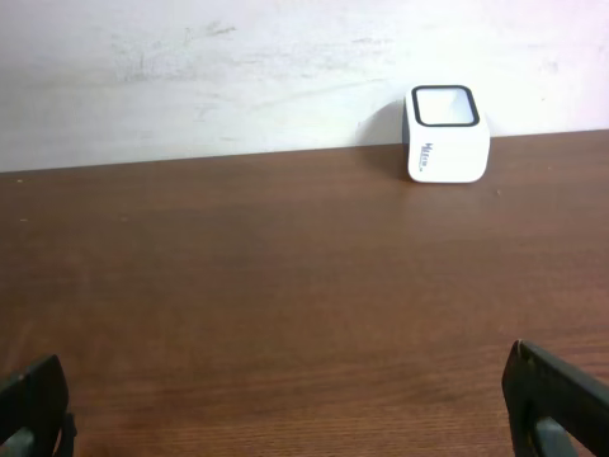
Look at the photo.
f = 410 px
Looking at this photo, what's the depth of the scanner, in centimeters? 47.9
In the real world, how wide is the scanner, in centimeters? 9.2
